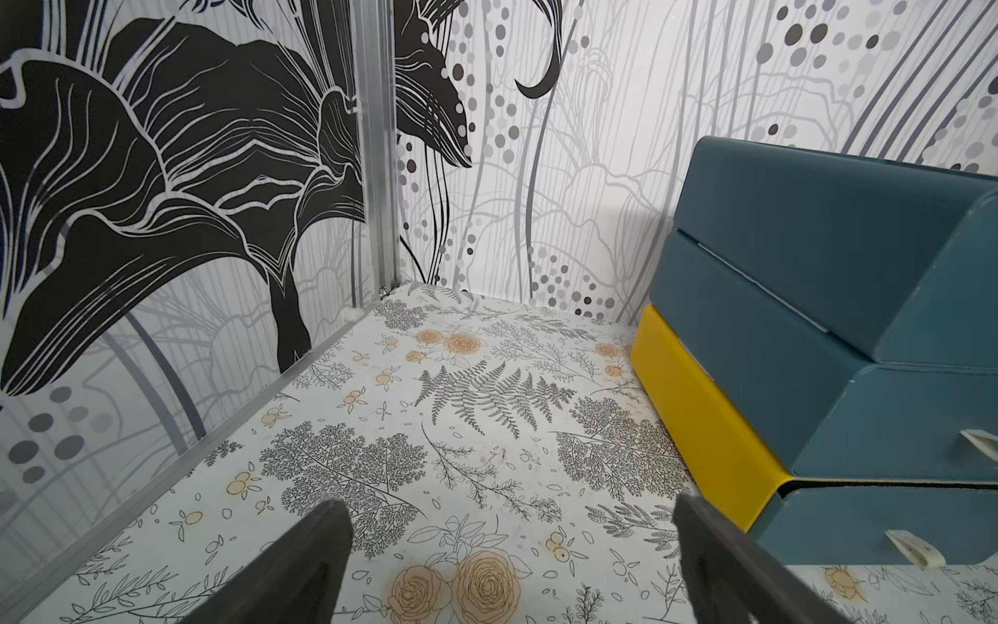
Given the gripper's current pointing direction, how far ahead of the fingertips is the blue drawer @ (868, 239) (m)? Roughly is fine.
Close to 0.10 m.

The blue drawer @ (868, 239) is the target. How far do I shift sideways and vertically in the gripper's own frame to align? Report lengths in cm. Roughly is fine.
Shift 17 cm to the right and 4 cm up.

